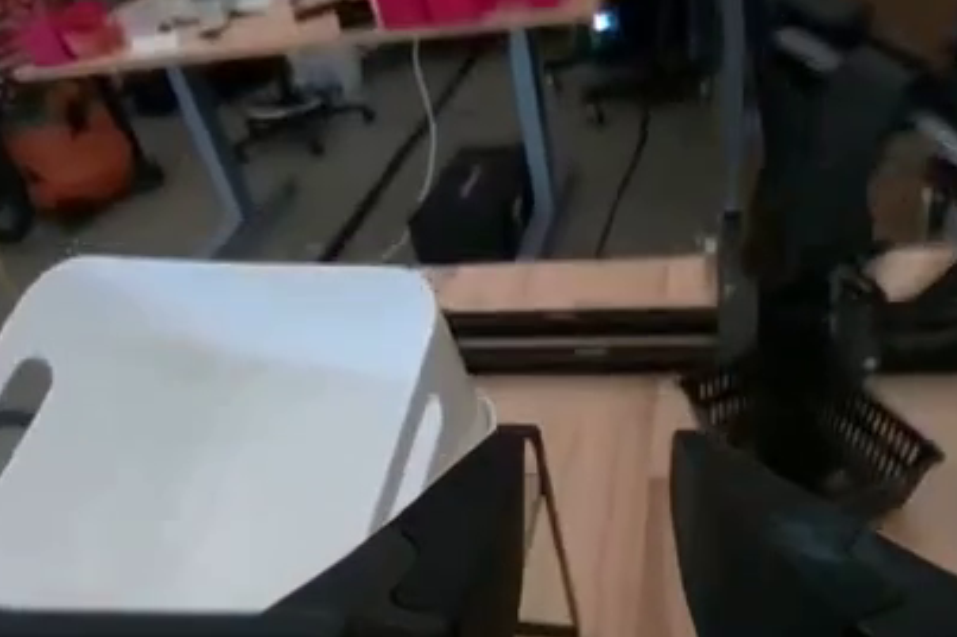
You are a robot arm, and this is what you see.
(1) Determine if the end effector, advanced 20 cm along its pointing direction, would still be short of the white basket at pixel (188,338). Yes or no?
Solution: yes
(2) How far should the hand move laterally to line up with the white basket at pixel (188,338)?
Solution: 0.180 m to the left
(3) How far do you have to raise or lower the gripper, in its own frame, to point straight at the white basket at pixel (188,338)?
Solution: 0.071 m down
